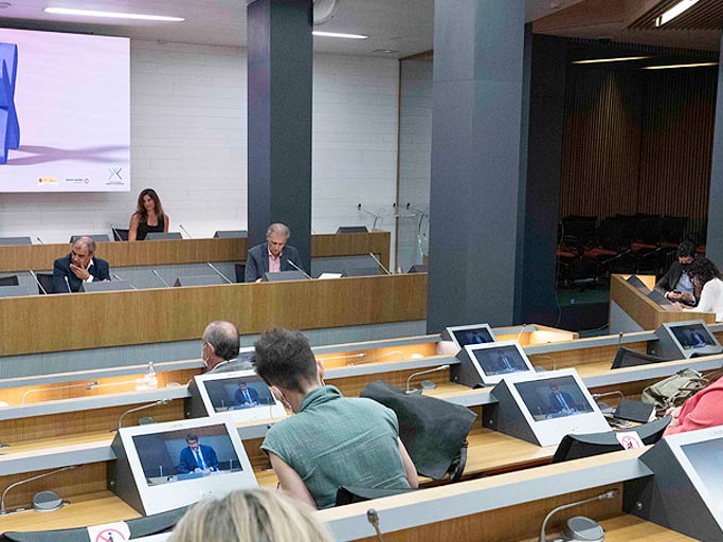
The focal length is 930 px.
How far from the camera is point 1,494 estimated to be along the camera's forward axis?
2.78 metres

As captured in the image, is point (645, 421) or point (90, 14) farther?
point (90, 14)

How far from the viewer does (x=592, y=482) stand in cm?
253

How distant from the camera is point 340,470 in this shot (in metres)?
2.61

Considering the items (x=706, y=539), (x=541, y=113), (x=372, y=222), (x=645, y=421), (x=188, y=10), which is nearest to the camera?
(x=706, y=539)

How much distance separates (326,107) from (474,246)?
710 centimetres

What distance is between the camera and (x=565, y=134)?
49.9ft

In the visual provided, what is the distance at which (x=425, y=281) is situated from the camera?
790cm

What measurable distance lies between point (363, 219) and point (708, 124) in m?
6.06

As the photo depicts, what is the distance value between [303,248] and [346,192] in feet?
14.2

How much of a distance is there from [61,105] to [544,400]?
26.5 ft

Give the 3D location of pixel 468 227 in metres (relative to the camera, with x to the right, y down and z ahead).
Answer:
(0.70, -0.29, 6.11)

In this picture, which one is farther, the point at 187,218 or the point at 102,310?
the point at 187,218

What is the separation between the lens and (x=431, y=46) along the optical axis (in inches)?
476

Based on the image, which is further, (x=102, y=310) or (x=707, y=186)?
(x=707, y=186)

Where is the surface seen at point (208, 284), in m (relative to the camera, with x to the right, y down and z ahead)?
(-1.20, 0.10, 7.18)

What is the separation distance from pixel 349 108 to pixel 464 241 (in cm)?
723

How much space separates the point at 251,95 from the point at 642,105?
365 inches

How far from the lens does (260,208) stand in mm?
8841

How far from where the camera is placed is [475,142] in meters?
6.04

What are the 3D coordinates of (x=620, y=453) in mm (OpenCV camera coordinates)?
(744, 525, 2720)

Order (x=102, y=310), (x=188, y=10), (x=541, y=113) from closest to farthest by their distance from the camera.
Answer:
(x=102, y=310) < (x=188, y=10) < (x=541, y=113)

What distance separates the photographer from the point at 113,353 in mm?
6550
